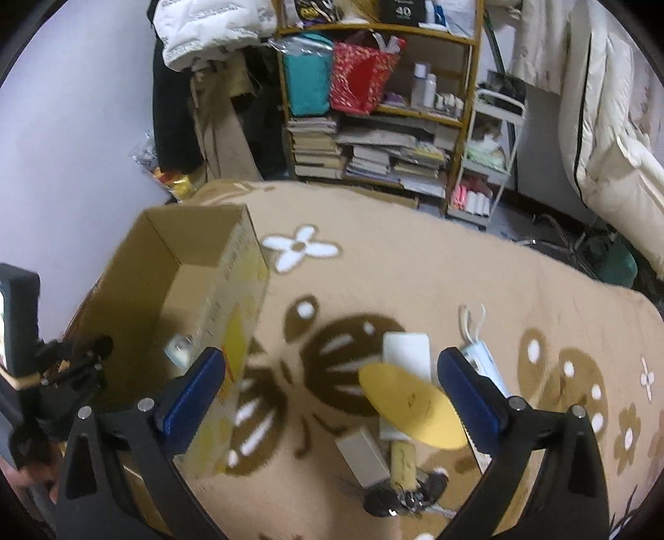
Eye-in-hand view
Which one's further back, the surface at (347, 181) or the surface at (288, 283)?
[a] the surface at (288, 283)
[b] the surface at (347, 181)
b
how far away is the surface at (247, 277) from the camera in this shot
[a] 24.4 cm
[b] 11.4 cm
a
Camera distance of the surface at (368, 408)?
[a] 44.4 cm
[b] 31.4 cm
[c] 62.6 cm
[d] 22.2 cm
d
